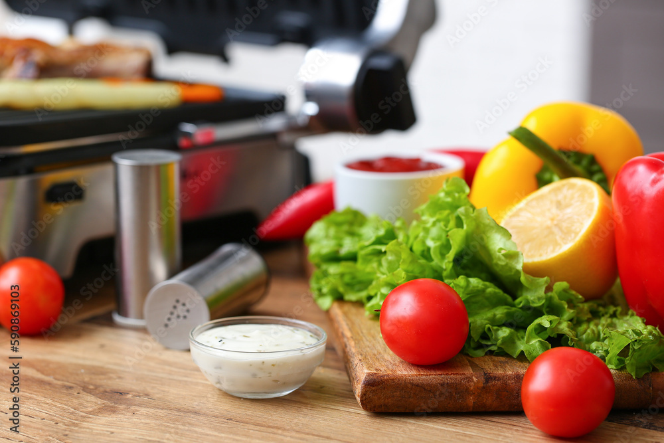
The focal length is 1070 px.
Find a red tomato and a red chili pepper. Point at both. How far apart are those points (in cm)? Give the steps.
Red tomato: at (567, 392), depth ≈ 45.6 cm
Red chili pepper: at (298, 212), depth ≈ 70.1 cm
Difference across the image ≈ 14.5 cm
Depth difference = 70.1 - 45.6 = 24.5 cm
Total distance = √(difference across the image² + depth difference²) = √(14.5² + 24.5²) = 28.5 cm
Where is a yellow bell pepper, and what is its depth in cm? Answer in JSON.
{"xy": [562, 135], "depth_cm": 59.6}
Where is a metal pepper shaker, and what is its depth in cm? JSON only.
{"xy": [145, 226], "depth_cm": 57.8}
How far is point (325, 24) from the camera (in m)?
0.74
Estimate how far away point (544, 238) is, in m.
0.55
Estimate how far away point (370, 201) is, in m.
0.65
